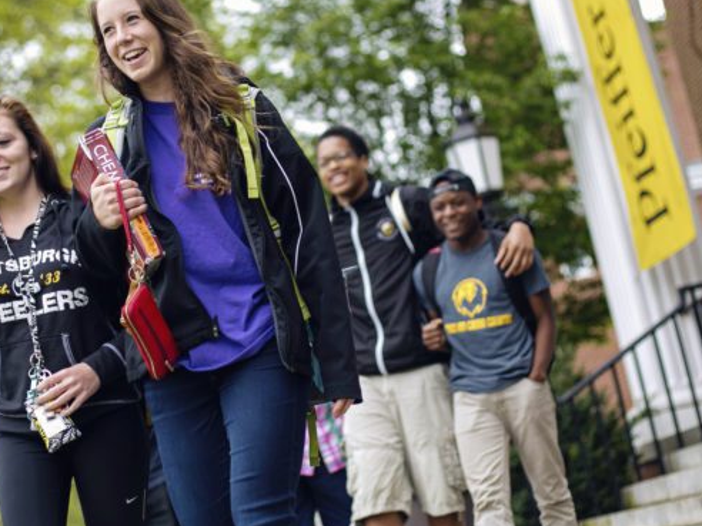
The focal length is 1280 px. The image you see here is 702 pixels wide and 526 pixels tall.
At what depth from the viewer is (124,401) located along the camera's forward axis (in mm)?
3978

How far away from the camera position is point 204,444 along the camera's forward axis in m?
3.38

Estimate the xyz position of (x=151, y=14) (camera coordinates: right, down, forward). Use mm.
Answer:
(-559, -698, 3570)

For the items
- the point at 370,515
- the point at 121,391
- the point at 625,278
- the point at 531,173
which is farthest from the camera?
the point at 531,173

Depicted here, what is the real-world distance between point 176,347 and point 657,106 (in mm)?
7363

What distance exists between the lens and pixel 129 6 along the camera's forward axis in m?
3.55

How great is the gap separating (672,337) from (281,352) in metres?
8.21

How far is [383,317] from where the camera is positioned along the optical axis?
6.32 meters

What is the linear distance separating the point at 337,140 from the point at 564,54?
6979 millimetres

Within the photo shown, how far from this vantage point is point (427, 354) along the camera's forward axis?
6366 mm

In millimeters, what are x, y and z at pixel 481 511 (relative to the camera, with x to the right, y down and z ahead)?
(611, 1163, 6006)

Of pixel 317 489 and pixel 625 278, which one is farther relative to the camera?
pixel 625 278

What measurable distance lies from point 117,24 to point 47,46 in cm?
1450

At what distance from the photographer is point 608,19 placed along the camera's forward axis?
1067 cm

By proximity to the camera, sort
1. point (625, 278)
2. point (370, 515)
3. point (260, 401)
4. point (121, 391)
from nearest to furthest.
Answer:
point (260, 401) → point (121, 391) → point (370, 515) → point (625, 278)

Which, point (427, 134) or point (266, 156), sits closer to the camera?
point (266, 156)

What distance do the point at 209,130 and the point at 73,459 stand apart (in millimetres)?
1174

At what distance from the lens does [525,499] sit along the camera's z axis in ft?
32.9

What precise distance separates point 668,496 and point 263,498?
6450 millimetres

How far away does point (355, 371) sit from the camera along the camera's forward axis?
11.3 ft

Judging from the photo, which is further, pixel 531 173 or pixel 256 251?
pixel 531 173

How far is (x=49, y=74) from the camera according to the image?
17.5 m

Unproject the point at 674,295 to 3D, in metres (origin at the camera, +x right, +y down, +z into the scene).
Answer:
(2.80, 0.28, 11.14)
